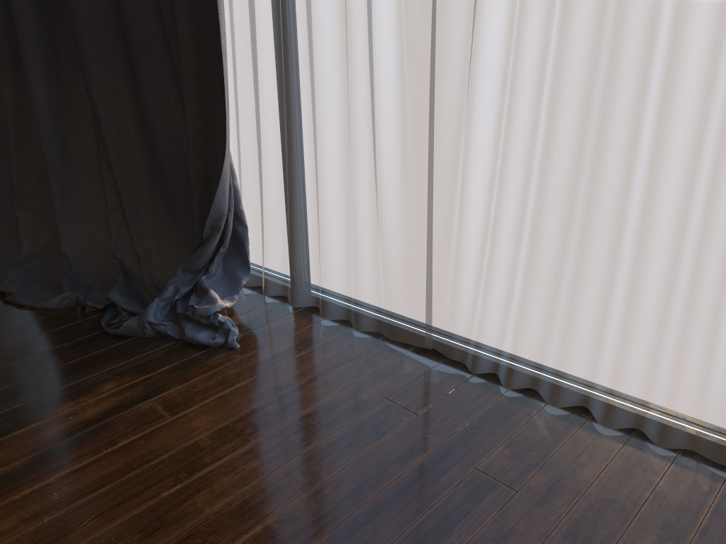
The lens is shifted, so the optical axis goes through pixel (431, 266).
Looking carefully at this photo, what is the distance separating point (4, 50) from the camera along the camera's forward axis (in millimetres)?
2537

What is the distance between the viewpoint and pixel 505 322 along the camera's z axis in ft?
6.42

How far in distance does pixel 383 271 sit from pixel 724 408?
1.10m

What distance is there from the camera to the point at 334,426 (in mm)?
1792

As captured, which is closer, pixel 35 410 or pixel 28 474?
pixel 28 474

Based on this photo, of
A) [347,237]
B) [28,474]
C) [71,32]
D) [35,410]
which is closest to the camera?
[28,474]

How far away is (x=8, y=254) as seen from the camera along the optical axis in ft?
8.84

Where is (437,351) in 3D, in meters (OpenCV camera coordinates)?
(0.02, 0.30, 2.18)

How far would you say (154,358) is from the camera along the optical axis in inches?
82.4

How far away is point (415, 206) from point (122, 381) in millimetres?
1079

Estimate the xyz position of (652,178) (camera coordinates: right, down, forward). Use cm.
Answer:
(53, -21, 149)

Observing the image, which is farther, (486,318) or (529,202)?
(486,318)

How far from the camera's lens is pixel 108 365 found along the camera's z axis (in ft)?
6.71

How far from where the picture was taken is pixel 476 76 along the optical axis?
1657 mm

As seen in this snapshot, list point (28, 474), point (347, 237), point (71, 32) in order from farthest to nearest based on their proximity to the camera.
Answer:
point (71, 32) > point (347, 237) > point (28, 474)

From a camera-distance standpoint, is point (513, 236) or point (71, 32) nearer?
point (513, 236)

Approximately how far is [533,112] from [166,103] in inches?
54.9

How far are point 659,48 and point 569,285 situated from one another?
646 mm

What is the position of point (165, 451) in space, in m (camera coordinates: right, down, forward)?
(-0.72, 0.50, 1.68)

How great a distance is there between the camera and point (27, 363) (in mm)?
2049

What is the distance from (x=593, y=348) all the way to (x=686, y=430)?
0.33 metres

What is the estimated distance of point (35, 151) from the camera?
105 inches

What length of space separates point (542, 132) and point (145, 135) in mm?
1629
